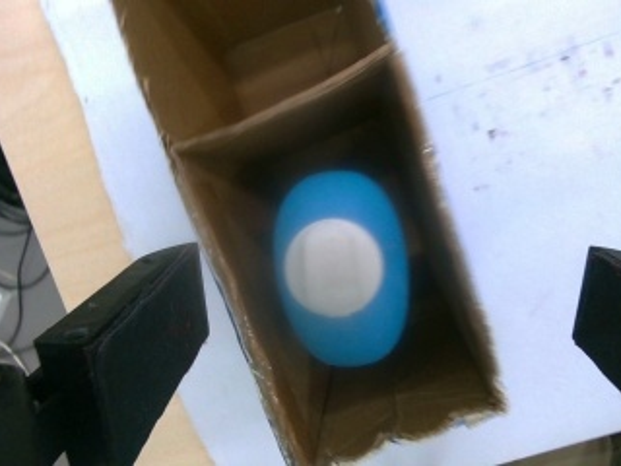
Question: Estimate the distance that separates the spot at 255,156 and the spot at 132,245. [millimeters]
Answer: 177 millimeters

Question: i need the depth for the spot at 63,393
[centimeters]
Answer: 6.3 centimeters

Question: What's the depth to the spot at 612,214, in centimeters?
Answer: 30.1 centimeters

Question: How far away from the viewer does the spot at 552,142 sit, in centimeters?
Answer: 30.0 centimeters

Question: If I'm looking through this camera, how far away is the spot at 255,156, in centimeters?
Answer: 25.0 centimeters

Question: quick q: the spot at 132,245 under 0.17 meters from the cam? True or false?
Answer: False

